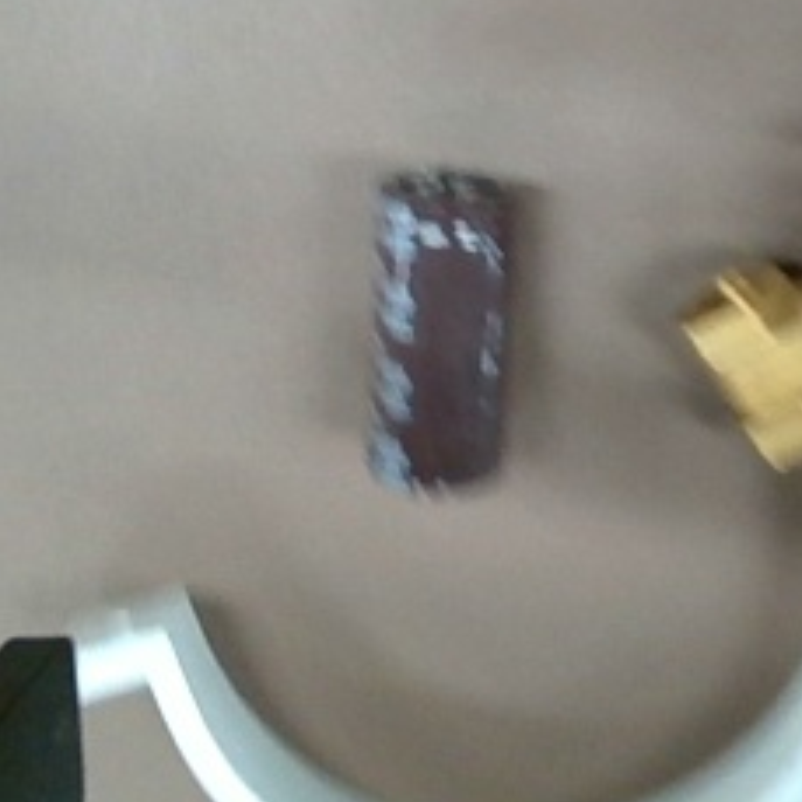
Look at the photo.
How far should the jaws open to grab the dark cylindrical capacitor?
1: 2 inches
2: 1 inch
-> 2
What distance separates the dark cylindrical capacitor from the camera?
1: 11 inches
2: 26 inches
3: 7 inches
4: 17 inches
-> 1
